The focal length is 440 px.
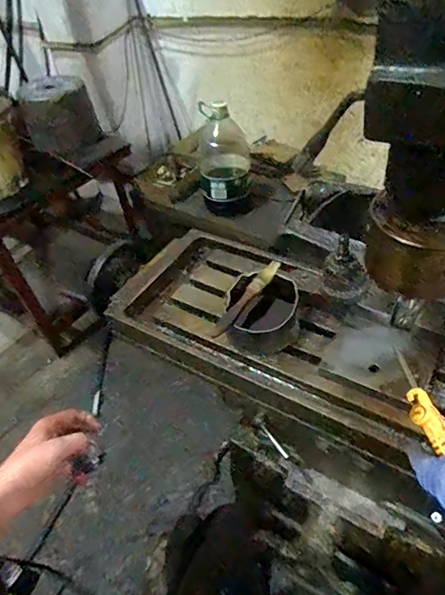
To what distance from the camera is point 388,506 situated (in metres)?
0.599

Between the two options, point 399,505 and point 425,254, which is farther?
point 399,505

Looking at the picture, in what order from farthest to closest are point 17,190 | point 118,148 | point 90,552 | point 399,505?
point 118,148
point 17,190
point 90,552
point 399,505

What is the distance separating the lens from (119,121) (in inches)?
87.86

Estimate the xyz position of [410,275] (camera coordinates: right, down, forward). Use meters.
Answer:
(0.199, -0.024, 0.453)

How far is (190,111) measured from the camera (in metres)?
2.157

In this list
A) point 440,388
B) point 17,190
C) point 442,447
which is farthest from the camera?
point 17,190

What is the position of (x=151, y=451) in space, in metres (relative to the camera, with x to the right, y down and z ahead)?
(-0.234, 0.511, 1.475)

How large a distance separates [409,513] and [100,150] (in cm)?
170.1

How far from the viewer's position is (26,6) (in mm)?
2151

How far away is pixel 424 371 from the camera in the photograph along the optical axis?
52.9cm

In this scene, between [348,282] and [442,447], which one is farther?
[348,282]

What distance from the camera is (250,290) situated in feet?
1.984

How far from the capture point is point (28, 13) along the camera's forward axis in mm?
2240

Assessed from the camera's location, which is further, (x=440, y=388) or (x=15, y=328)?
(x=15, y=328)

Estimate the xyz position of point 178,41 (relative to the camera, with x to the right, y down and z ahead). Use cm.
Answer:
(-19.2, -113.9, 196.9)

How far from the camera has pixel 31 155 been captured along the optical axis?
63.98 inches

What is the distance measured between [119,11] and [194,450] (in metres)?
2.012

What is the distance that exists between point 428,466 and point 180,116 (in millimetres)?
2135

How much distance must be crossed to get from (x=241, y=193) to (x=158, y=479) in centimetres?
100.9

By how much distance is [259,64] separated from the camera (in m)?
1.837

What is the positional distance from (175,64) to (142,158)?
50.3 cm

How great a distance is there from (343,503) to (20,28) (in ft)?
9.074
